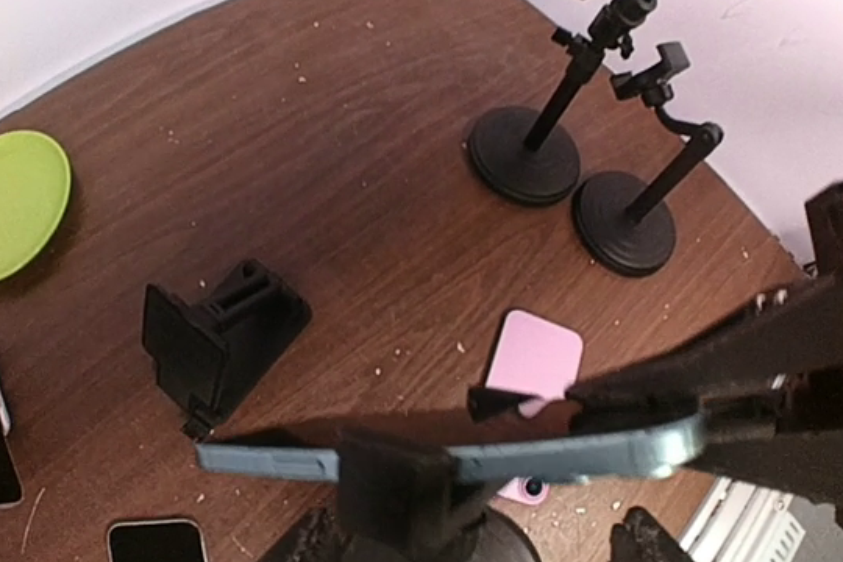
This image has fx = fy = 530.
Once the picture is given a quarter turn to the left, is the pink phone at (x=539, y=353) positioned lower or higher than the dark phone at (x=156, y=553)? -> higher
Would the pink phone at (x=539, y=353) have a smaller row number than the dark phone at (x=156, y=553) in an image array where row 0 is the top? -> yes
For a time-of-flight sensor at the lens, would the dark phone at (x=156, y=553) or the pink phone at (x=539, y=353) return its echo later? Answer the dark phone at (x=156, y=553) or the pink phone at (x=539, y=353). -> the pink phone
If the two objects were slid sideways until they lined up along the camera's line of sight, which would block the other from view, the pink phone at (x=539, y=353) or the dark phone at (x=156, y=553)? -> the dark phone
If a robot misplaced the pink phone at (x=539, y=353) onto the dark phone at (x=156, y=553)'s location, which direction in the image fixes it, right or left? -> right
